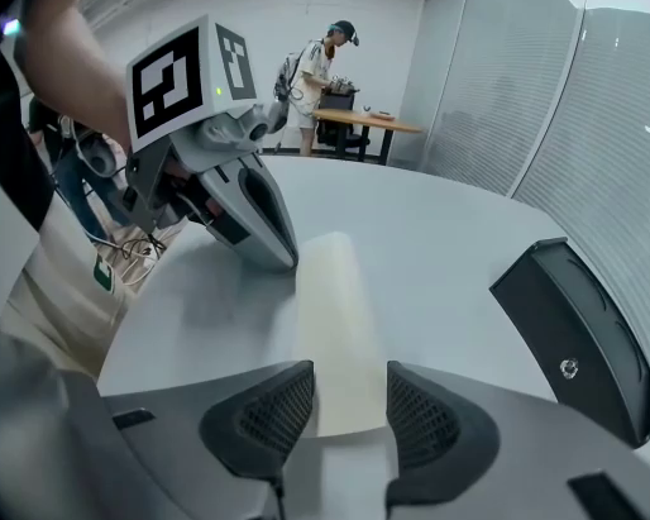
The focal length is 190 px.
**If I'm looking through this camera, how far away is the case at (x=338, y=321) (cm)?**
13.1 cm

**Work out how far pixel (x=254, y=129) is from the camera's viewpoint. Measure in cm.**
13.6 cm

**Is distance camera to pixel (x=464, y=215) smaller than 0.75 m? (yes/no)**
yes

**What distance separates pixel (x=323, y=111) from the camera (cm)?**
140.3 cm

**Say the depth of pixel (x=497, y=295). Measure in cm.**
17.5 cm

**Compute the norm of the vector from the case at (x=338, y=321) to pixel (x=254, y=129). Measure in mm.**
163 mm

